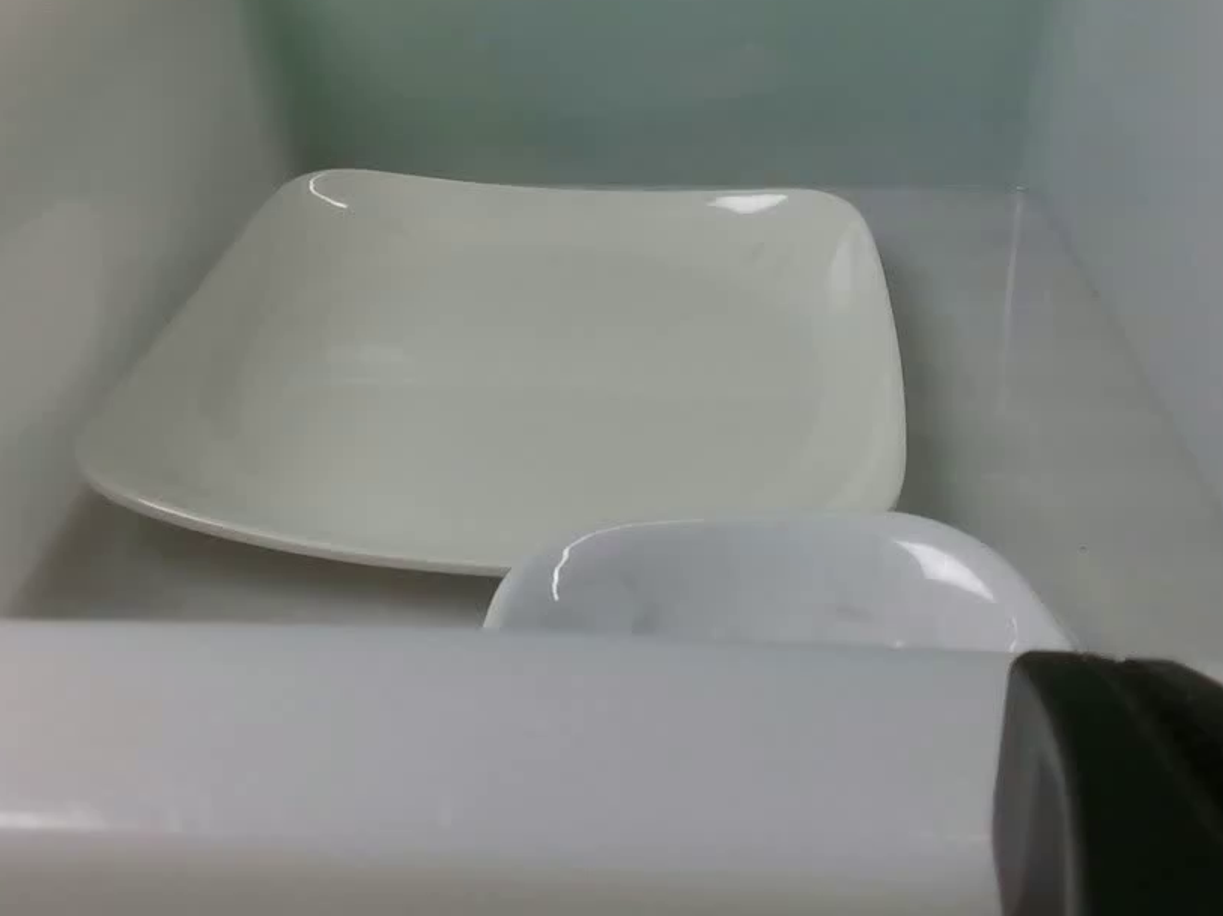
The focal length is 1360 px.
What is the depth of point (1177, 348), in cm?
44.2
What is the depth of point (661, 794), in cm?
13.4
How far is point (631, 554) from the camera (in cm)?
31.4
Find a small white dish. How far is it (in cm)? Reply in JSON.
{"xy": [471, 369], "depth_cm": 46.5}
